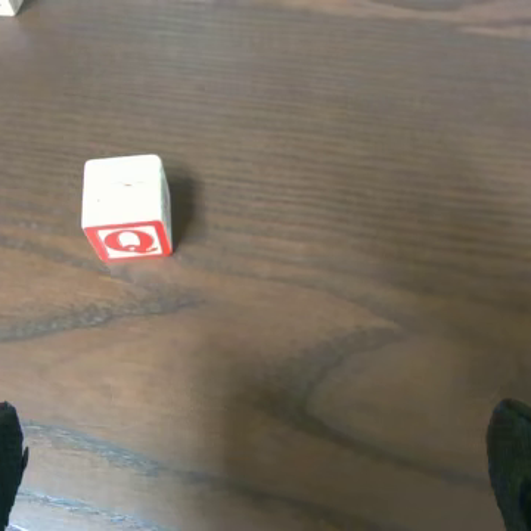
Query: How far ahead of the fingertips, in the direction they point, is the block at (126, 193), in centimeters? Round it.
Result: 10 cm ahead.
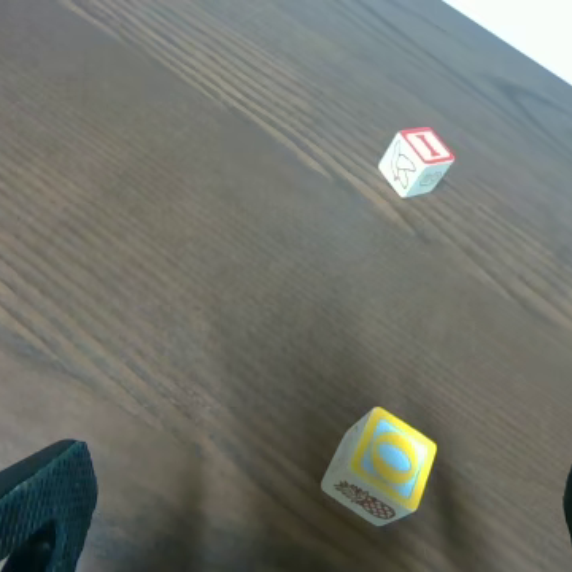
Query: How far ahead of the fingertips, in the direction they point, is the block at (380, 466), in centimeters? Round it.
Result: 7 cm ahead.
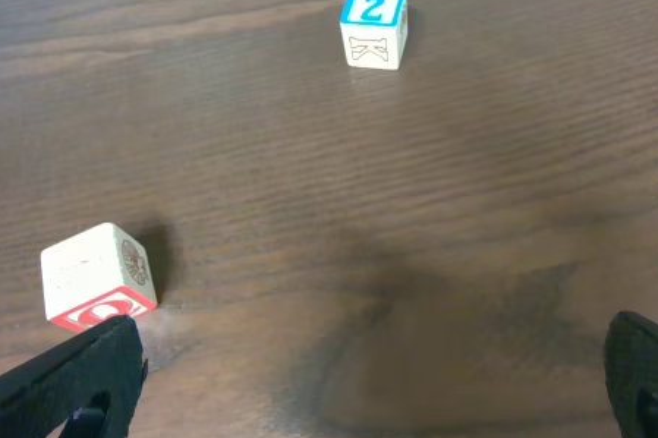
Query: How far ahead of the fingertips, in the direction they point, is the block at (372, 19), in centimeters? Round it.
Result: 17 cm ahead.
